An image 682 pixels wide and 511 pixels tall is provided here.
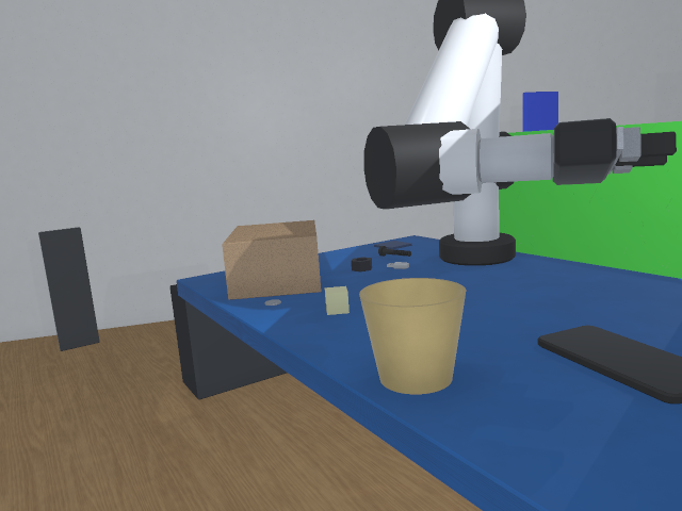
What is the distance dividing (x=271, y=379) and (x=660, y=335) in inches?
86.91

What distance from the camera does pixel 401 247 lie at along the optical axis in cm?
106.3

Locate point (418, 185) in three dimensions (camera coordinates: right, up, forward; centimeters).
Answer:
(8.6, 7.8, 60.6)

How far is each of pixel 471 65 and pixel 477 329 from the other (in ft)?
1.174

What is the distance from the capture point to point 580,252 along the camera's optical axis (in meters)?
1.098

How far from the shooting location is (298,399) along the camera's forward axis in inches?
92.90

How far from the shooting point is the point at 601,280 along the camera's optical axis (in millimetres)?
744

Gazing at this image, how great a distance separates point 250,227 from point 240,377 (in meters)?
1.752

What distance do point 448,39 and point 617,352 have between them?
491 mm

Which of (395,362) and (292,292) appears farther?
(292,292)

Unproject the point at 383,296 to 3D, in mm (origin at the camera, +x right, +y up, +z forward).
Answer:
(39, -38, 501)

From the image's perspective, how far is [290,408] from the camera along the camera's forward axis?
2.288 meters

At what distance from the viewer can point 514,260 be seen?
0.896 m

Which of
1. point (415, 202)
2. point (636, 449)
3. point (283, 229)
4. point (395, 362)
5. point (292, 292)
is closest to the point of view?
point (636, 449)

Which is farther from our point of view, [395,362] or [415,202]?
[415,202]

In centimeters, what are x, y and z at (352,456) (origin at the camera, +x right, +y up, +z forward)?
(3.9, -70.4, 190.7)

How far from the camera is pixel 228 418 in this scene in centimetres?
223.5

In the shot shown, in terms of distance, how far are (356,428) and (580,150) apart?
174.1 centimetres

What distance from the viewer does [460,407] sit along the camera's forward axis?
0.425 m

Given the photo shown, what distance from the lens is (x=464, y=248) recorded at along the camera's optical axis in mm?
875

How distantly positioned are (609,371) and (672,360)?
0.059 metres

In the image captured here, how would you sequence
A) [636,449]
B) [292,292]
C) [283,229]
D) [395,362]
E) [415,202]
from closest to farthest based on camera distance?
[636,449] < [395,362] < [415,202] < [292,292] < [283,229]

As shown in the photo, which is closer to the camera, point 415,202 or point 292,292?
point 415,202
